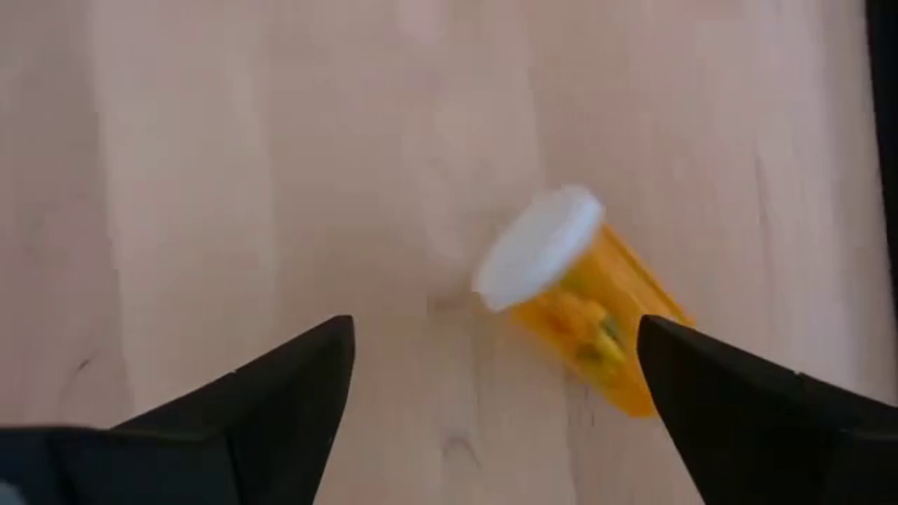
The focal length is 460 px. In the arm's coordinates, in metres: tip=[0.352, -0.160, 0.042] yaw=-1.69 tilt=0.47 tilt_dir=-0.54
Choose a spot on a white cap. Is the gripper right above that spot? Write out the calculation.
White cap: pixel (500, 285)
Spot straight below the gripper: (454, 315)
Error right in the image ≈ 0.009 m
Error up in the image ≈ 0.011 m
Image right, in the arm's axes = (cos(yaw), sin(yaw)) = (cos(-1.69), sin(-1.69)) = (-0.119, -0.993)
Image up, in the arm's axes = (-sin(yaw), cos(yaw)) = (0.993, -0.119)
Move = error right * image right + error up * image up = 0.009 * (-0.119, -0.993) + 0.011 * (0.993, -0.119) = (0.010, -0.010) m
Goal = tip + move = (0.352, -0.160) + (0.010, -0.010) = (0.362, -0.170) m
Distance to move = sqrt(0.010^2 + (-0.010)^2) = 0.014 m
Lined up (within 0.02 m)? 0.014 < 0.02, so yes
